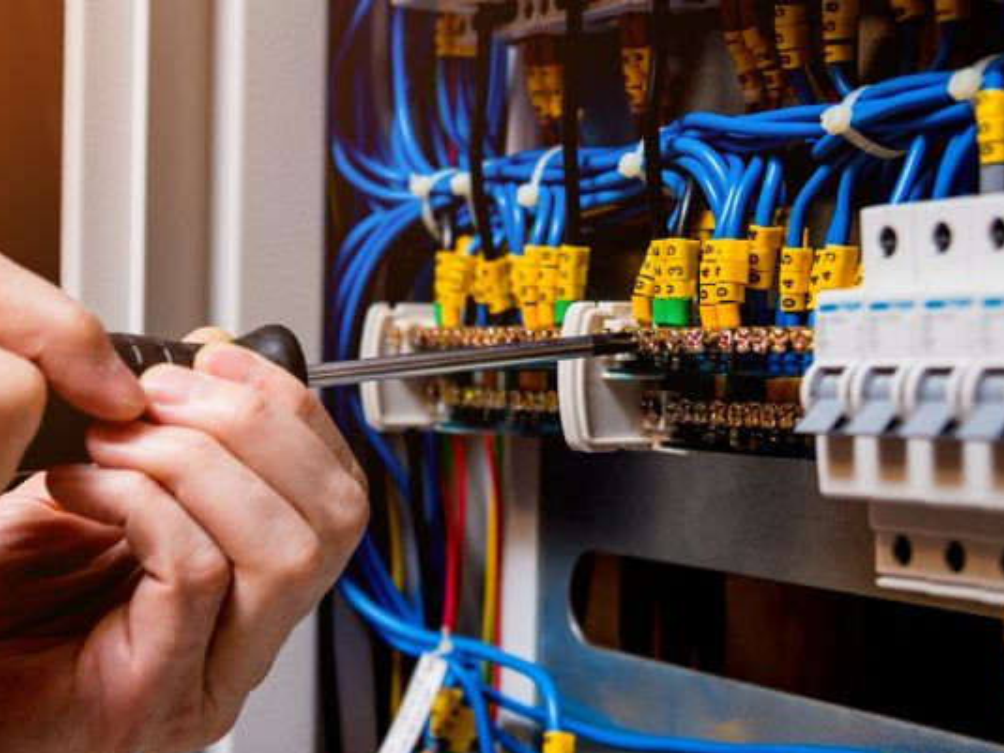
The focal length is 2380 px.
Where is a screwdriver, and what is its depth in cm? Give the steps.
Pixel: (368, 370)
Edge pixels: (14, 477), (633, 348)
Size in pixels = √((633 - 14)² + (477 - 348)²) = 632 px
Real size ≈ 18.0 cm
Depth = focal length × real size / size in pixels = 2380 × 18.0 / 632 = 67.8 cm
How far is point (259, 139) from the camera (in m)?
0.816
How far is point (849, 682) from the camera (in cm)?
73.5
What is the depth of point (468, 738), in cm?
84.8
